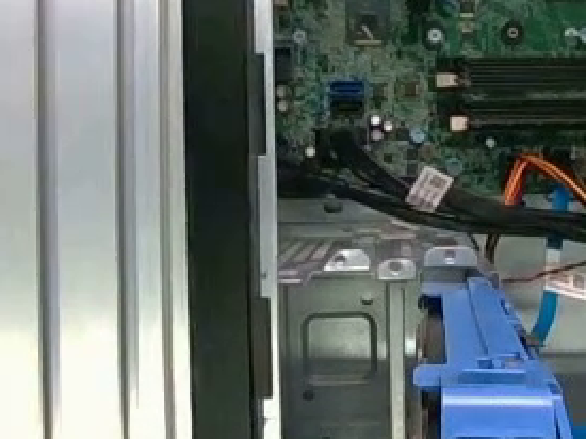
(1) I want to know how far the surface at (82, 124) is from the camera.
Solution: about 45.1 cm
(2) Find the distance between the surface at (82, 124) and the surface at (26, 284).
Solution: about 8.6 cm
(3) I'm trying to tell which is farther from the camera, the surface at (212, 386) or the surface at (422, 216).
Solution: the surface at (422, 216)
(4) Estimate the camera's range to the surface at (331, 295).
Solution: about 44.1 cm
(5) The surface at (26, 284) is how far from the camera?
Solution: about 45.9 cm
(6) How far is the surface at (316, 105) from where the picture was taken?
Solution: about 41.8 cm
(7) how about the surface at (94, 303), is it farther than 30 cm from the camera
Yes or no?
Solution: yes
